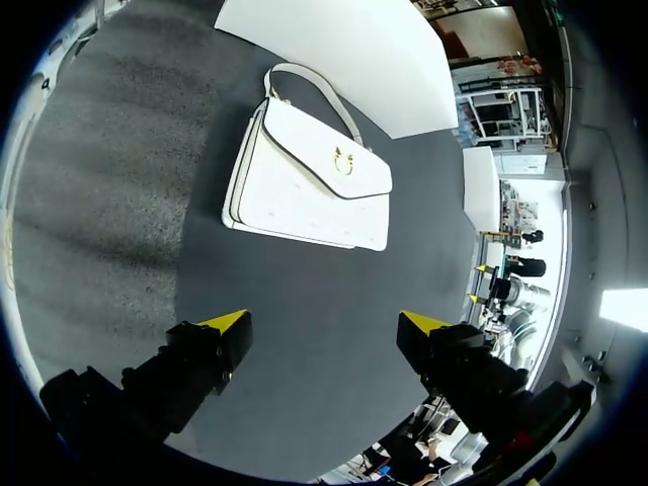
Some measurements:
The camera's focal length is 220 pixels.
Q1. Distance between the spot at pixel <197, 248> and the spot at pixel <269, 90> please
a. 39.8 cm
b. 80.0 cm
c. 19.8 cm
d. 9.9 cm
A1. c.

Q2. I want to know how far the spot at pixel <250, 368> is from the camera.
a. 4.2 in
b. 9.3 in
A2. b.

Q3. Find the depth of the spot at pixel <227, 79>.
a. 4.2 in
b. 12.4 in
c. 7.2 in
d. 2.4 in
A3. c.

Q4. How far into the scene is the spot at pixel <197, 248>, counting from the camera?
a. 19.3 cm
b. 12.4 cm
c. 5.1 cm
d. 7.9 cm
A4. a.

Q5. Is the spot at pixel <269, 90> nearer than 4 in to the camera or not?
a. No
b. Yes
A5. a.

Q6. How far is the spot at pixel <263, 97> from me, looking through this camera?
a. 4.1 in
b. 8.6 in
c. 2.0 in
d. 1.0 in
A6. b.

